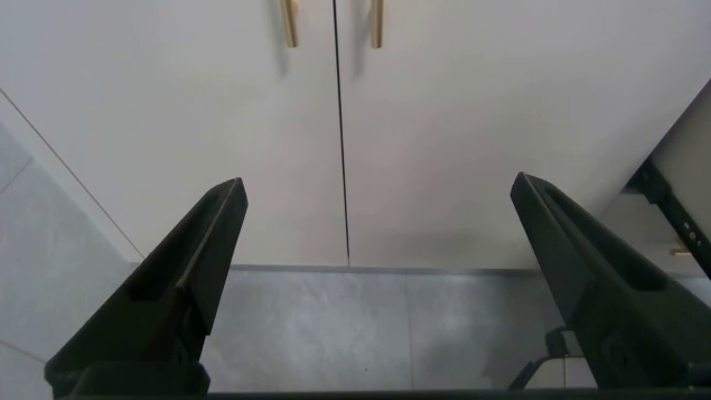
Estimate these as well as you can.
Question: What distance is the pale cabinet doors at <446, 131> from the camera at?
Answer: That's 0.43 m.

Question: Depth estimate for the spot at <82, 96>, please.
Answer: Close to 0.40 m.

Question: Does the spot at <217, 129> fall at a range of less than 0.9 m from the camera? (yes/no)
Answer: yes

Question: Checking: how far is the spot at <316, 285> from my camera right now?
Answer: It's about 0.77 m away.

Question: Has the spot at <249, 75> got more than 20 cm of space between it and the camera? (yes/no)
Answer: yes

